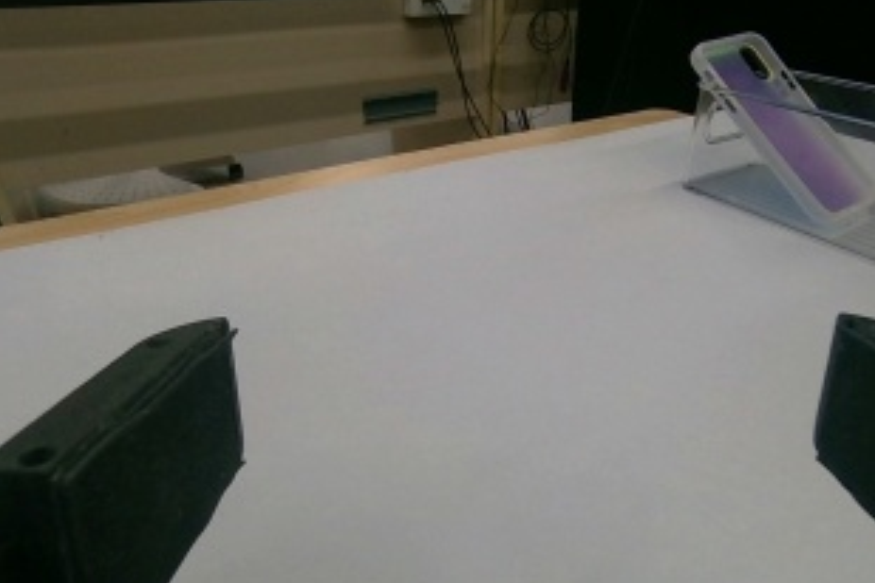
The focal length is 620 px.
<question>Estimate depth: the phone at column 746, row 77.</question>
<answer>approximately 16.3 in</answer>
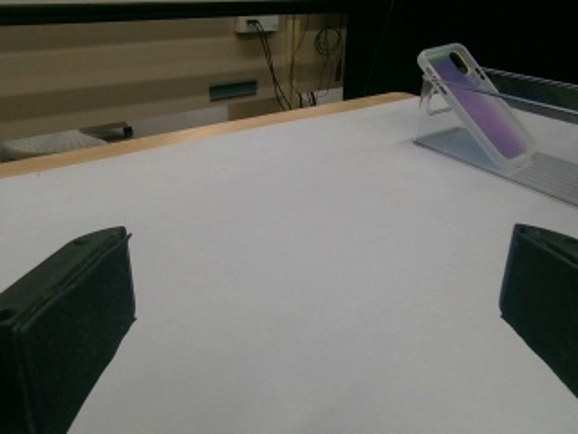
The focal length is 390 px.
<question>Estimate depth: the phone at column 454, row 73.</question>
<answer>approximately 16.2 in</answer>
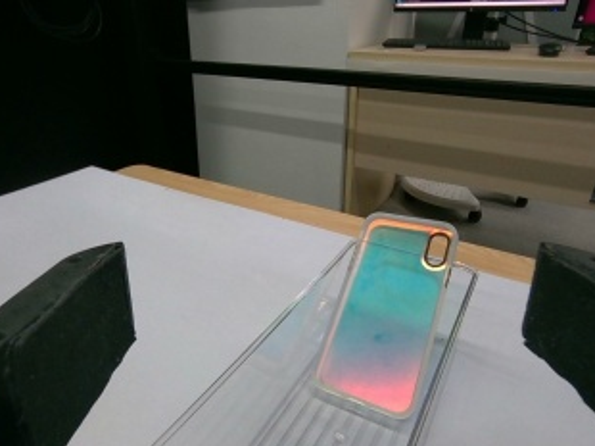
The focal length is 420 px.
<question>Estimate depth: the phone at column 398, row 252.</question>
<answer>approximately 12.7 in</answer>
